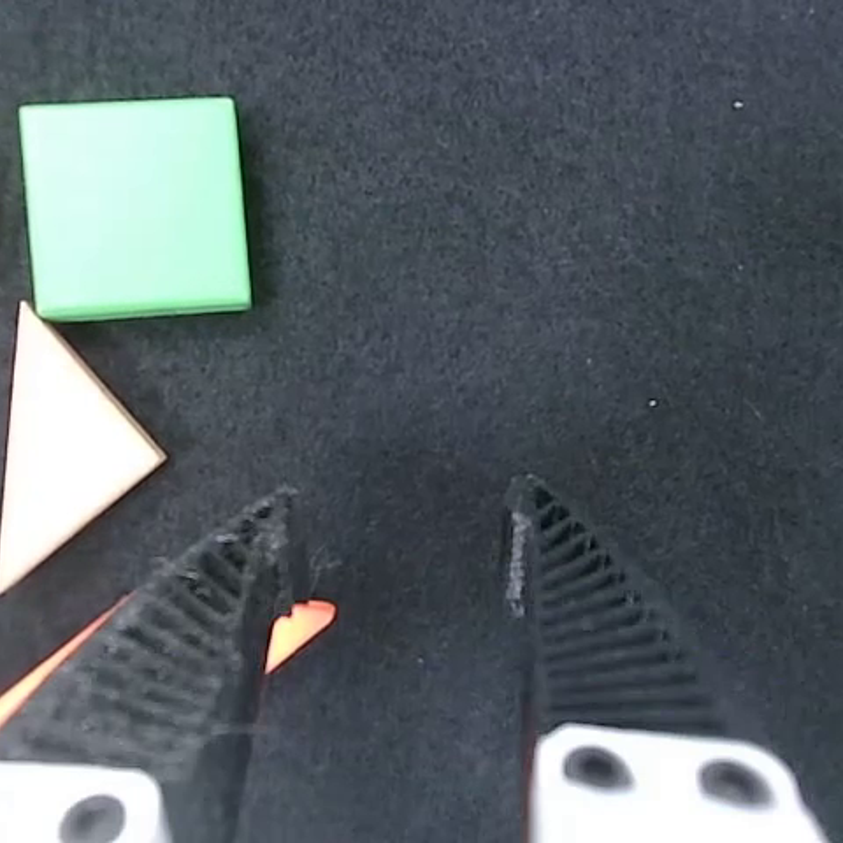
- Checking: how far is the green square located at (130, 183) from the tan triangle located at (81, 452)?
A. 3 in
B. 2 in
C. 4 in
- B
